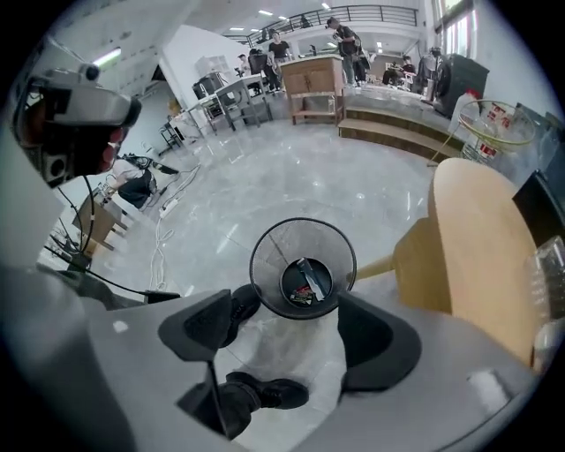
In this image, the depth of pixel [391, 136] is roughly 83 centimeters.
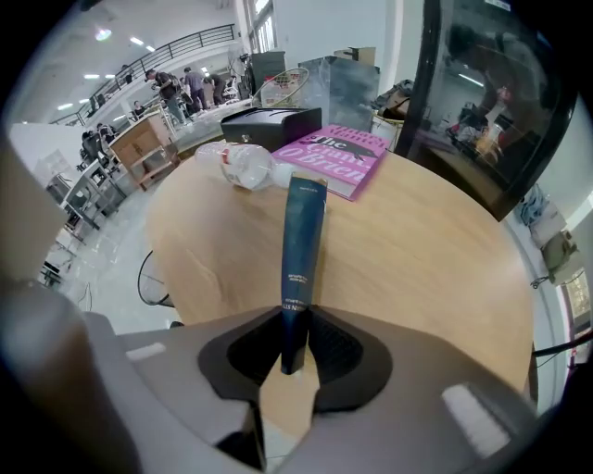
In this image, the depth of the pink book at [333, 156] is roughly 22 centimeters.
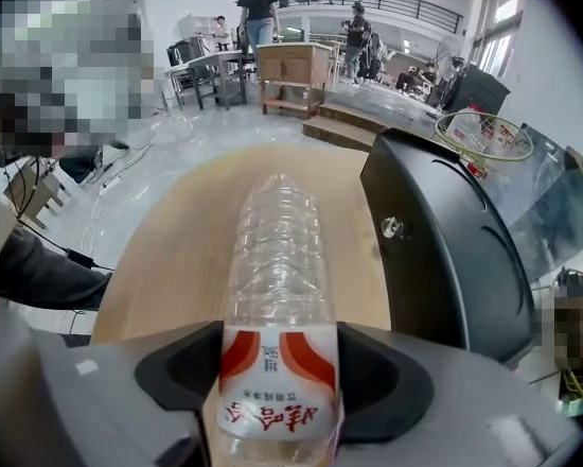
In this image, the depth of pixel [250, 124] is roughly 150 centimeters.
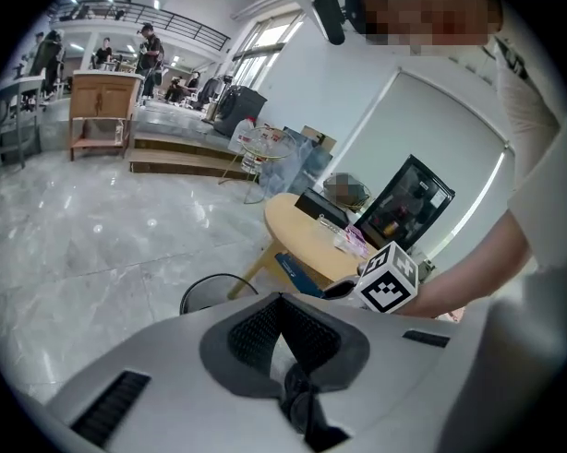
In this image, the depth of the tube at [299, 275] is roughly 29 centimeters.
